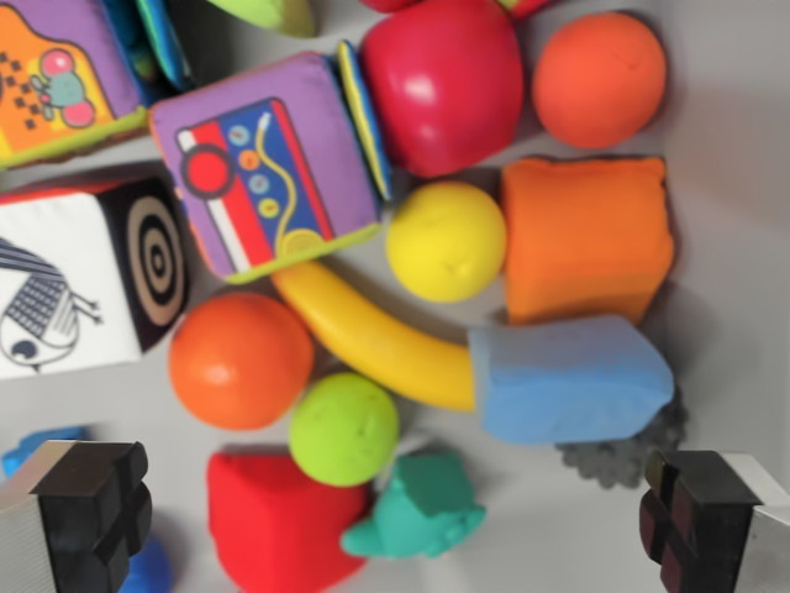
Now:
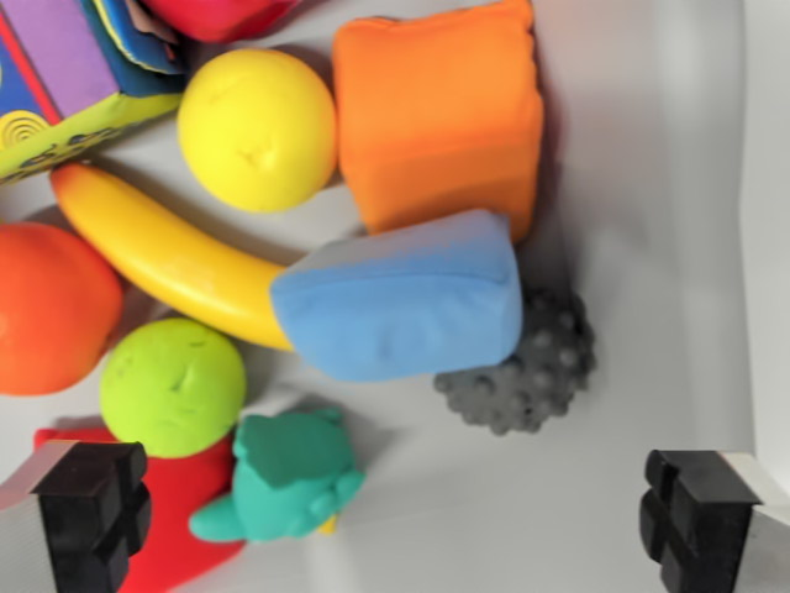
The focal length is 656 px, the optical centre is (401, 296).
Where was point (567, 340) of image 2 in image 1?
[672, 421]
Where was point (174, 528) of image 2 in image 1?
[326, 542]
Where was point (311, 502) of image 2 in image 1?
[447, 530]
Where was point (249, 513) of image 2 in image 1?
[395, 535]
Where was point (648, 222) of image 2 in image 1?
[762, 353]
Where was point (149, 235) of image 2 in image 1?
[347, 310]
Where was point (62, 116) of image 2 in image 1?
[334, 235]
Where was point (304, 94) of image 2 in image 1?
[493, 221]
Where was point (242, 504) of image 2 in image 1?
[388, 527]
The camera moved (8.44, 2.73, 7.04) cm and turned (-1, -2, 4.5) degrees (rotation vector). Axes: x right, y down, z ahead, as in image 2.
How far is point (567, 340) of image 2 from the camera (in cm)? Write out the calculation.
In image 1: (672, 421)
Lens distortion: small
Corrected for the turn = (672, 421) rotated by (1, 2, -4.5) degrees = (707, 388)
Shift in x = 707 - 567 = 140 px
Pixels from centre = 707 - 401 = 306 px
Depth = (focal length * move right - pixels from centre * move ahead) / shift = (656 * 8.44 - 306 * 7.04) / 140 = (5536.64 - 2154.24) / 140 = 3382.4 / 140 = 24.2 cm
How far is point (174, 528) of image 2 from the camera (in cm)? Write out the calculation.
In image 1: (326, 542)
Lens distortion: small
Corrected for the turn = (326, 542) rotated by (1, 2, -4.5) degrees = (368, 533)
Shift in x = 368 - 174 = 194 px
Pixels from centre = 368 - 401 = -33 px
Depth = (focal length * move right - pixels from centre * move ahead) / shift = (656 * 8.44 - (-33) * 7.04) / 194 = (5536.64 - (-232.32)) / 194 = 5768.96 / 194 = 29.7 cm
